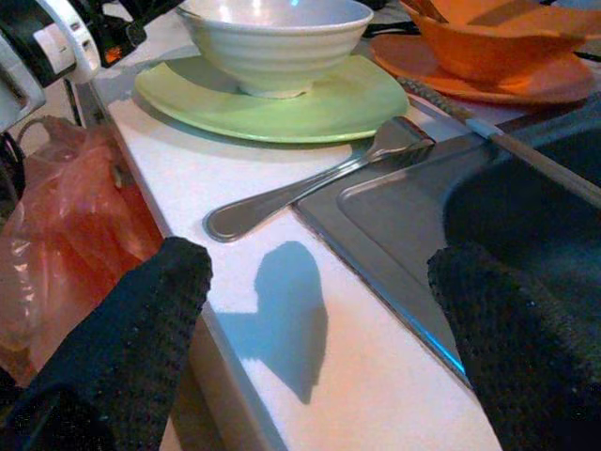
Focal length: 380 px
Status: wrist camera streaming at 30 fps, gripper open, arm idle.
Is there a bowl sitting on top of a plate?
Yes, there is.
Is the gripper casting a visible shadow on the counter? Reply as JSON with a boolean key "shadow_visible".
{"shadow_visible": true}
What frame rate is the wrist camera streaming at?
30 fps
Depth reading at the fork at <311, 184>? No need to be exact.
223 millimetres
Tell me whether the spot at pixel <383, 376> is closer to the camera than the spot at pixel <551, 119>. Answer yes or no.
yes
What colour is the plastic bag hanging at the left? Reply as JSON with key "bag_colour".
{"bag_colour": "red"}
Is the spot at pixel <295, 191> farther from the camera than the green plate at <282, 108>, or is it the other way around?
the green plate at <282, 108>
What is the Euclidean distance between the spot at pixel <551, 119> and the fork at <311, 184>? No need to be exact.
235 millimetres
